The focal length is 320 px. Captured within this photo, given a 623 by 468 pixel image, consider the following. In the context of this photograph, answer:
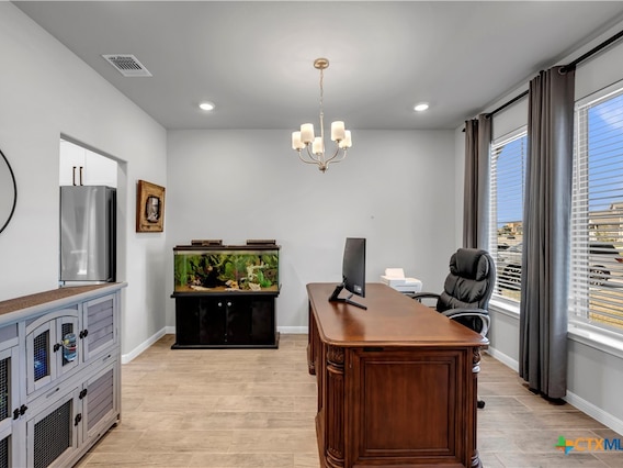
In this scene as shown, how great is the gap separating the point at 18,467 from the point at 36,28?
103 inches

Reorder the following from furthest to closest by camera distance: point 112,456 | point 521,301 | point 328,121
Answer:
point 328,121 → point 521,301 → point 112,456

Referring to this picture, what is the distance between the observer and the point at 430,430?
1.69m

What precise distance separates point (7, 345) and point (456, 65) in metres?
3.52

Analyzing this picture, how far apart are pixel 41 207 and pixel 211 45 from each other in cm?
167

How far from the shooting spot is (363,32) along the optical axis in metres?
2.29

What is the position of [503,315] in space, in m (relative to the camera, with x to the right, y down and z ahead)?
(2.03, 0.87, 3.53)

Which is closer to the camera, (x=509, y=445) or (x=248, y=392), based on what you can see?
(x=509, y=445)

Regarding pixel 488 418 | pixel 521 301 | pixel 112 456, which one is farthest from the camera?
pixel 521 301

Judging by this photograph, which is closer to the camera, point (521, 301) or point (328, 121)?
point (521, 301)

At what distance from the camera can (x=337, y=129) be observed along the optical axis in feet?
8.32

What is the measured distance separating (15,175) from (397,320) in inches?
99.4

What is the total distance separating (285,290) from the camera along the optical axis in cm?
448

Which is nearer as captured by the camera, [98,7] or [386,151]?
[98,7]

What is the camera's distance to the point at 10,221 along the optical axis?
1892 mm

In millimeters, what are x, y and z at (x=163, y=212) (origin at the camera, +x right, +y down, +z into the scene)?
(-1960, -284, 4208)

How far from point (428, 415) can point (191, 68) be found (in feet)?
10.0

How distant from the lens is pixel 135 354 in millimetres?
3549

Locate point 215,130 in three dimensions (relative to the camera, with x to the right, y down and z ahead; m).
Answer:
(-1.33, -1.44, 4.43)

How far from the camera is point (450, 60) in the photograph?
8.94ft

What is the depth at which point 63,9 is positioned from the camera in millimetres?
1991

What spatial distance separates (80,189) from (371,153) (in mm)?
3526

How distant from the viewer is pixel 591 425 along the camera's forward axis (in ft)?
7.80
